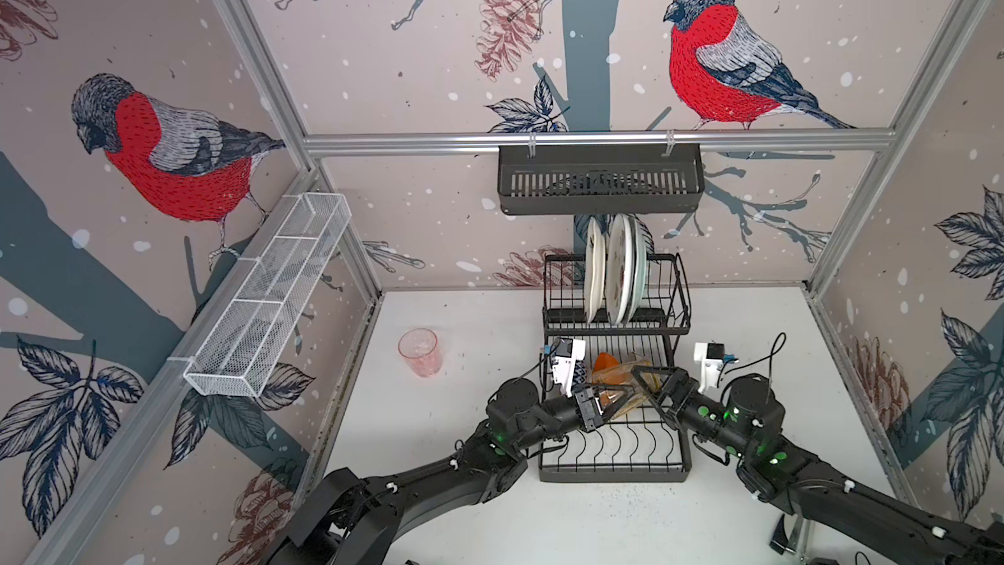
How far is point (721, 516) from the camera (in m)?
0.865
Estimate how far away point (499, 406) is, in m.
0.617
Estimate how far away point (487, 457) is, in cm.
63.6
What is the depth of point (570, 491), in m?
0.888
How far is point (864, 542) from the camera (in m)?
0.522
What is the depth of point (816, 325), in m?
1.157
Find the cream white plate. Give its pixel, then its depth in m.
(594, 279), 0.762 m
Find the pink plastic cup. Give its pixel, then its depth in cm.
(422, 355), 99.3 cm
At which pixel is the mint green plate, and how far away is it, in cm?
(624, 279), 75.3 cm
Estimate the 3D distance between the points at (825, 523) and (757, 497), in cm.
8.0
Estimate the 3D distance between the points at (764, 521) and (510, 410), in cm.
55.4
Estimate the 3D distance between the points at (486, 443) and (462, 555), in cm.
28.3
